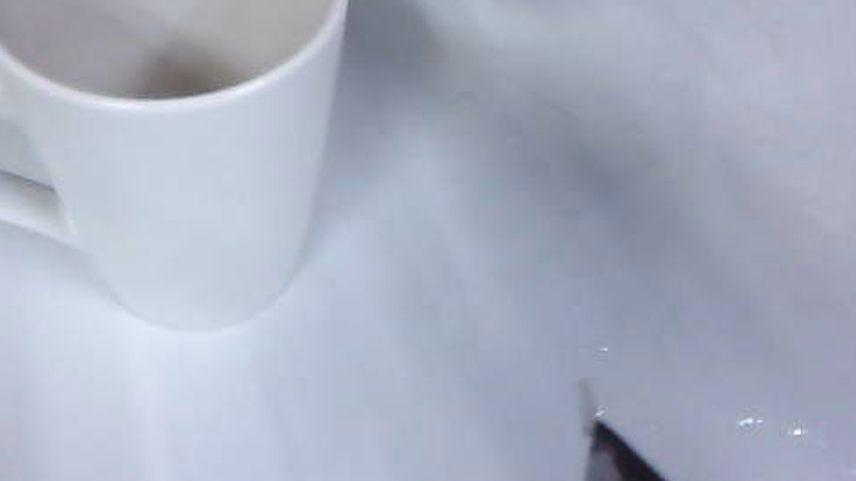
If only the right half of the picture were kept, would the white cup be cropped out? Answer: yes
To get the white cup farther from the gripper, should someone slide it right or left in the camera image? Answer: left
